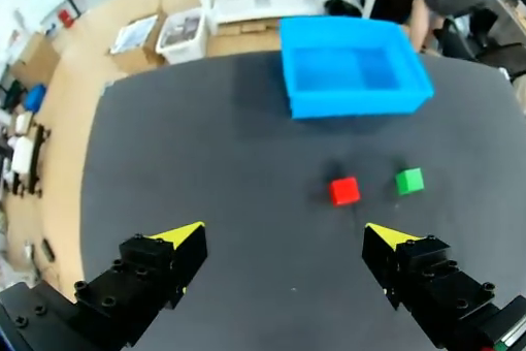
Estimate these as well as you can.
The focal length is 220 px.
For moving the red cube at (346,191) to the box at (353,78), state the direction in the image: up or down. up
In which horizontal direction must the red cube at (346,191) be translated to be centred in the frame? left
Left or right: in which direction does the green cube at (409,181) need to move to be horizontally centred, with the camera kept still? left
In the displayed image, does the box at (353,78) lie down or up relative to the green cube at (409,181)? up
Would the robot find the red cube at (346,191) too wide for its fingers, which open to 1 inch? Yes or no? yes
